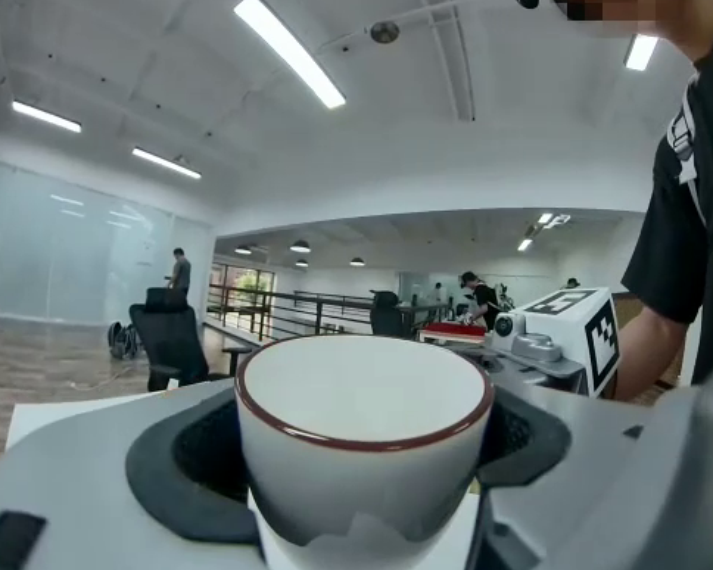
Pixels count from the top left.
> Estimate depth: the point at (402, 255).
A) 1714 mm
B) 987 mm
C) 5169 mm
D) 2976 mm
C)
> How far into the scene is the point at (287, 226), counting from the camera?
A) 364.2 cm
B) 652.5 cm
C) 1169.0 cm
A)
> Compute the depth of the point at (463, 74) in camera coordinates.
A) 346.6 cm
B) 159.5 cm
B)
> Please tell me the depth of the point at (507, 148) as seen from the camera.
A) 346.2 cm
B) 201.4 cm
B)
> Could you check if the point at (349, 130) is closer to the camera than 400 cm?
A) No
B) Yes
B)
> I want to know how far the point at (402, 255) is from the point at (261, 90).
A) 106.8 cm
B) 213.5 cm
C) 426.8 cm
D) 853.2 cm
C)
